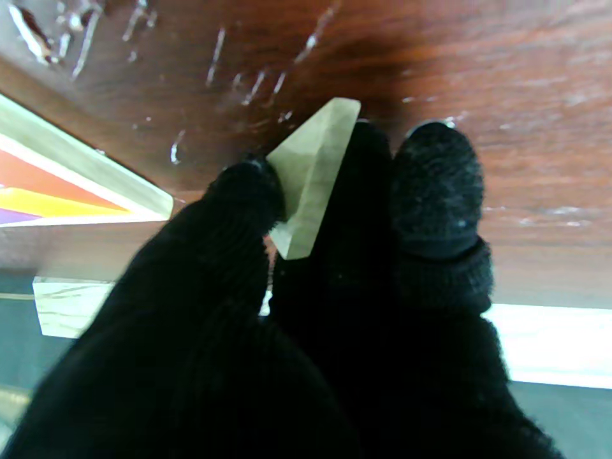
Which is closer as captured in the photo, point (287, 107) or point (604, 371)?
point (287, 107)

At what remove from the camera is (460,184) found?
75 mm

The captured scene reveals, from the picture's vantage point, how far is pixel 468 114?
98 millimetres

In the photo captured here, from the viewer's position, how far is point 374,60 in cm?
8.3

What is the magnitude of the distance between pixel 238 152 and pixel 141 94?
0.120ft

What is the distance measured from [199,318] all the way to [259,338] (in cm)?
1.2

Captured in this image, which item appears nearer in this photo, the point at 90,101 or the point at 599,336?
the point at 90,101

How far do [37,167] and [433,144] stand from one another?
0.427 feet

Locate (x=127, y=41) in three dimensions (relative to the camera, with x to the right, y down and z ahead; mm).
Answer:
(-44, -46, 81)

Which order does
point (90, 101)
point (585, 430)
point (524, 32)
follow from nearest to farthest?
point (524, 32), point (90, 101), point (585, 430)

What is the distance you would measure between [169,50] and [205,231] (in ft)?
0.153

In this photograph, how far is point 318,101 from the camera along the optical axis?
0.096 metres

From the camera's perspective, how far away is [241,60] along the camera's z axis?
8.5 cm

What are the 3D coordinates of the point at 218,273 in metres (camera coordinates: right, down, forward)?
(-0.018, 0.009, 0.072)

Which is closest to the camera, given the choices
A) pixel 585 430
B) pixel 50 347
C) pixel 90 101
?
pixel 90 101

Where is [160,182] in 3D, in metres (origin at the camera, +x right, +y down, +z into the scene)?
(-0.064, -0.021, 0.148)

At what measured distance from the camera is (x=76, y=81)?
0.094 m

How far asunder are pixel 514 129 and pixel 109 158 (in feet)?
0.455

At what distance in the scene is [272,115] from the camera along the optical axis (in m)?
0.102

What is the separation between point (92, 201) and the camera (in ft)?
0.467

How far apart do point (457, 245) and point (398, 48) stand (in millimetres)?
47

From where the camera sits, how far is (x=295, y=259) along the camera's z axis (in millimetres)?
113

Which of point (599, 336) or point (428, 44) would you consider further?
point (599, 336)
